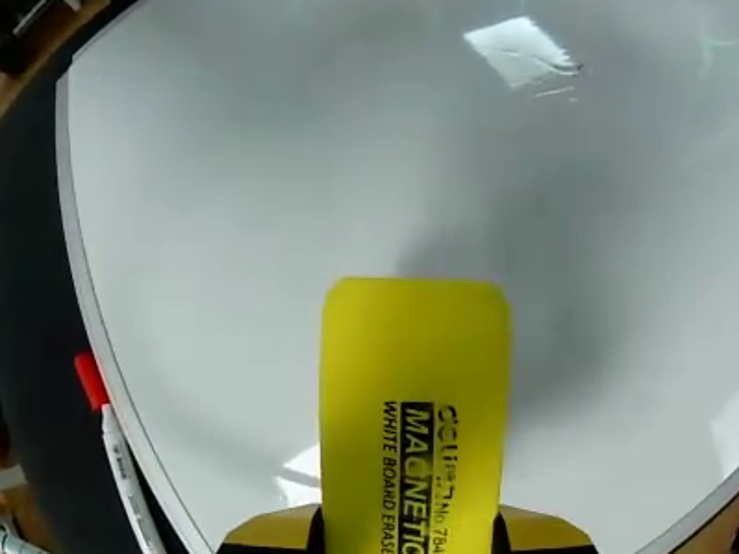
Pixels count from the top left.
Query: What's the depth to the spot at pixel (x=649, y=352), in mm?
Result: 157 millimeters
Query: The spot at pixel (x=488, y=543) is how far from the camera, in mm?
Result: 77 millimeters
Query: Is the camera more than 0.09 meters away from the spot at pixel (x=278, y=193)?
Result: Yes
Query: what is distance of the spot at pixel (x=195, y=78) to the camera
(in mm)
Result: 226 millimeters
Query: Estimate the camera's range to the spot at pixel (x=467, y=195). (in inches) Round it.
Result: 7 inches
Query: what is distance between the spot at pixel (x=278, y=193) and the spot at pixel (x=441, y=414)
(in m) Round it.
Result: 0.15 meters
